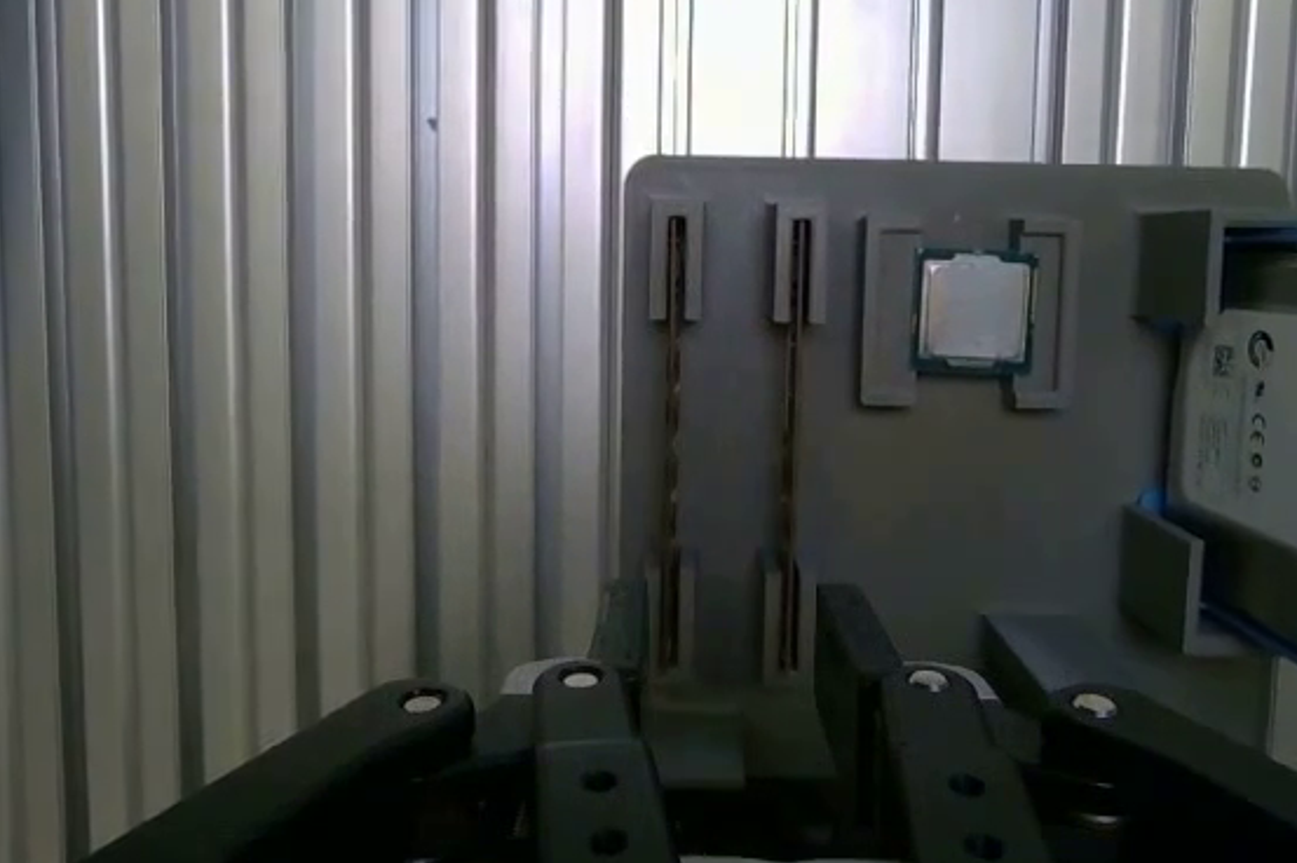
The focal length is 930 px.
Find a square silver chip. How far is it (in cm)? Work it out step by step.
Pixel: (976, 291)
Endpoints: (971, 368), (977, 254)
Span in the image = √((977 − 971)² + (368 − 254)²) = 114 px
Real span ≈ 3.4 cm
Depth = focal length × real span ÷ span in the image = 930 × 3.4 ÷ 114 = 27.7 cm
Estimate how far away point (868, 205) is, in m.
0.28
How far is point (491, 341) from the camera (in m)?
0.29
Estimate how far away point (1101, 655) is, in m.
0.29
